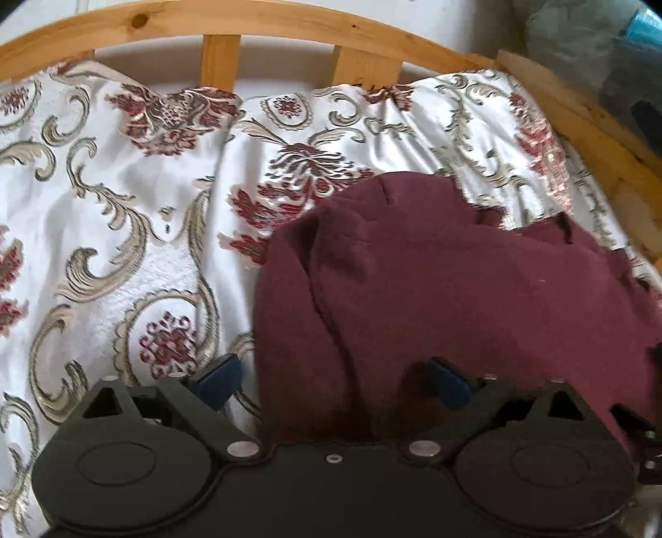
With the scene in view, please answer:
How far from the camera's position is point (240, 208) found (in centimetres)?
20.1

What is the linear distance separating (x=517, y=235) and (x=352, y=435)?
0.22m

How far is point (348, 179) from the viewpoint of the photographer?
9.71 inches

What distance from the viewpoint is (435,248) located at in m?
0.22

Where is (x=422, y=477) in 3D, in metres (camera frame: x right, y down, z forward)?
(0.017, 0.037, 0.050)

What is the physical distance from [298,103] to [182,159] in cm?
16.1

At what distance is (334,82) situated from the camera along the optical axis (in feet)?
1.24

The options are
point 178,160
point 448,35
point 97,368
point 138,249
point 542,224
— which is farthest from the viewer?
point 448,35

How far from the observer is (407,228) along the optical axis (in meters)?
0.22

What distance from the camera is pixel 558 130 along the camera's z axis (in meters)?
0.41

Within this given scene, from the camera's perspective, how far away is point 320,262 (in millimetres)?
181

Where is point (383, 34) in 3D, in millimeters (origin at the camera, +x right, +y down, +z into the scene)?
(72, -370, 341)

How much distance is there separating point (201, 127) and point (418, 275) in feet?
0.83

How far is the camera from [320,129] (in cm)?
31.2

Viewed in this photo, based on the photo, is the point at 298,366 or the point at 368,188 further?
the point at 368,188

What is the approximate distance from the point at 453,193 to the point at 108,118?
0.34m

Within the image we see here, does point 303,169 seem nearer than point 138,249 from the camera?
No

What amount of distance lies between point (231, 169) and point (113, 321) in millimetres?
144

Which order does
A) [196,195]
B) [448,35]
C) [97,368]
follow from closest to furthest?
1. [97,368]
2. [196,195]
3. [448,35]

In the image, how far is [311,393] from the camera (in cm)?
13.8

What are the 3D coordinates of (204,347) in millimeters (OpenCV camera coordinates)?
(-66, 31, 146)

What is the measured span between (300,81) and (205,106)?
0.17 m

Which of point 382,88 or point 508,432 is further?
point 382,88
